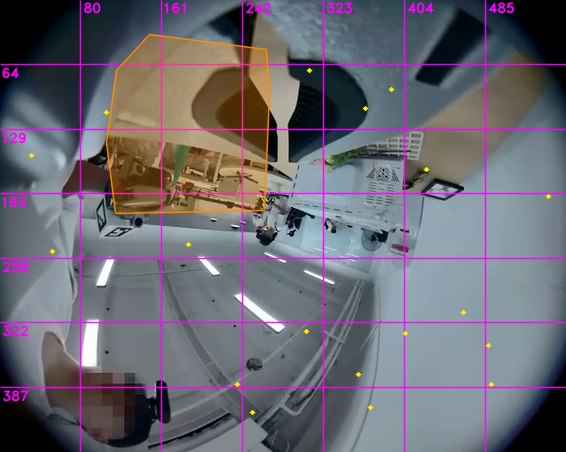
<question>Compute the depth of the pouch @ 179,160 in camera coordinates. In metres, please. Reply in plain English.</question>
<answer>It's 0.18 metres away.</answer>
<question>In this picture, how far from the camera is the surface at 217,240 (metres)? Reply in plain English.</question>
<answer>5.24 metres from the camera.</answer>
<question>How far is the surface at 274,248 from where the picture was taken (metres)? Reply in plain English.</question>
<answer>About 6.13 metres from the camera.</answer>
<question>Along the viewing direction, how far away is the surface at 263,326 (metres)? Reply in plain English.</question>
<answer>About 2.81 metres from the camera.</answer>
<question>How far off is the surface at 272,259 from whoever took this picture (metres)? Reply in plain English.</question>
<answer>6.15 metres.</answer>
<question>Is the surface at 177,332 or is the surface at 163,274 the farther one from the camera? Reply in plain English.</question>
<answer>The surface at 163,274 is further.</answer>
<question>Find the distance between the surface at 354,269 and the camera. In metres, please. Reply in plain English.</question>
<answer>It's 4.69 metres away.</answer>
